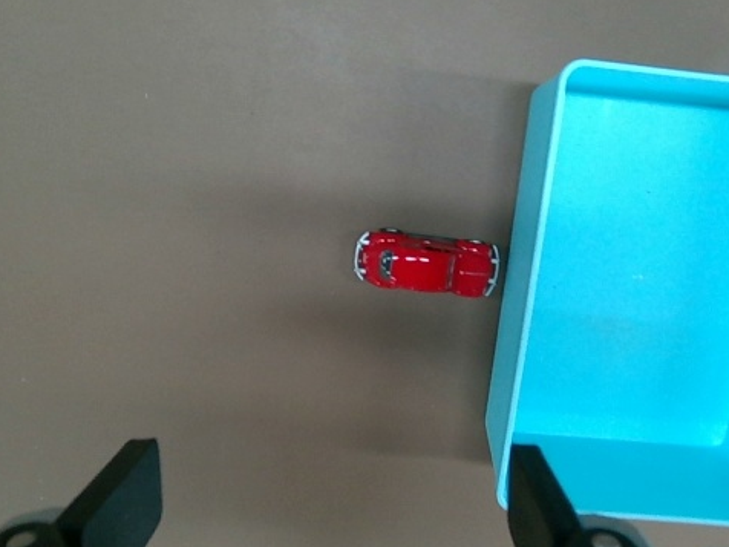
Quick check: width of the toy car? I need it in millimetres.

43

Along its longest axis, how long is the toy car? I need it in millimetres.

117

